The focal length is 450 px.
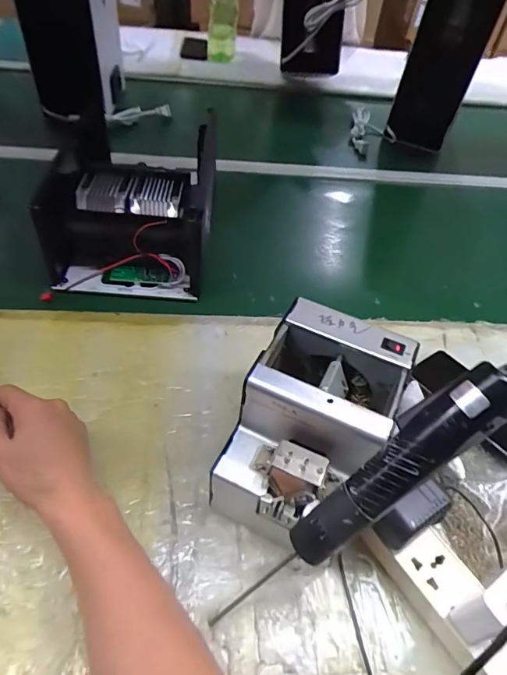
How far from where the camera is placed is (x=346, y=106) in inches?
47.71

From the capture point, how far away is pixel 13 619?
36.5 centimetres

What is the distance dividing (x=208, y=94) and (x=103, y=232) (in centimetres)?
78.0

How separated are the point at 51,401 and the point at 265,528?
9.16 inches

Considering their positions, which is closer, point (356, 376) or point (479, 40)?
point (356, 376)

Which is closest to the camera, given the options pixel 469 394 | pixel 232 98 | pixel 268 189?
pixel 469 394

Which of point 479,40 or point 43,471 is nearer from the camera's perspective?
point 43,471

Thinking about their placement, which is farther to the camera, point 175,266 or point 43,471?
point 175,266

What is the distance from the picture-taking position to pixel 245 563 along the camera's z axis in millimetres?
413

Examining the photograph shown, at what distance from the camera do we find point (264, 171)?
92.8 centimetres

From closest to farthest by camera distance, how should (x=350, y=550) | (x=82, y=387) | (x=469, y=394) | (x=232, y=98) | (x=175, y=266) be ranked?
(x=469, y=394), (x=350, y=550), (x=82, y=387), (x=175, y=266), (x=232, y=98)

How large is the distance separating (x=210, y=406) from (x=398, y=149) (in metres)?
0.871

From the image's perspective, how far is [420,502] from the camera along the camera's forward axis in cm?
40.1

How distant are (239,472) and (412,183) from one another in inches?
30.10

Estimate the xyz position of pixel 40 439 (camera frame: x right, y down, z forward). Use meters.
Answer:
(-0.183, 0.087, 0.390)

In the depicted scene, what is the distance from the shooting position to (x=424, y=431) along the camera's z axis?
31.3 cm

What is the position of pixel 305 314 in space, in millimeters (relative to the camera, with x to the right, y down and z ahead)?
(50, -22, 436)

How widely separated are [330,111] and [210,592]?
1218 millimetres

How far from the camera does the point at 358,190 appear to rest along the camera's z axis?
3.108ft

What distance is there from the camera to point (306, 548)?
0.344 m

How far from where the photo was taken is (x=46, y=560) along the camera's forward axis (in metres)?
0.396

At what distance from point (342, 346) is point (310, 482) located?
0.127 metres

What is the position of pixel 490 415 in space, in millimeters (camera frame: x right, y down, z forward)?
(153, 51, 294)
